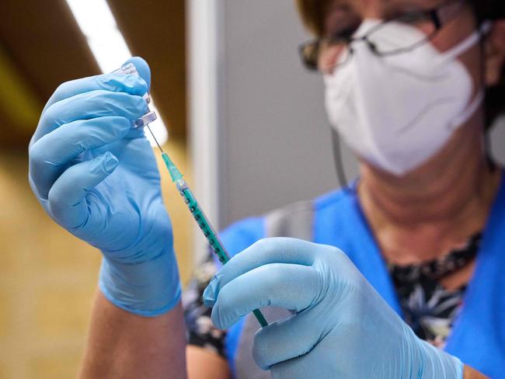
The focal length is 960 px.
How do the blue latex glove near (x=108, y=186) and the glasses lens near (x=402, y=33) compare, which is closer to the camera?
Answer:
The blue latex glove
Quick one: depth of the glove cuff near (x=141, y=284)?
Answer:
Roughly 643 mm
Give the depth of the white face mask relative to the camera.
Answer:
Roughly 817 mm
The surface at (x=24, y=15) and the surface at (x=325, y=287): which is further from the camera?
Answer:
The surface at (x=24, y=15)
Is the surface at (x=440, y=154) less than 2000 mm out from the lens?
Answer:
Yep
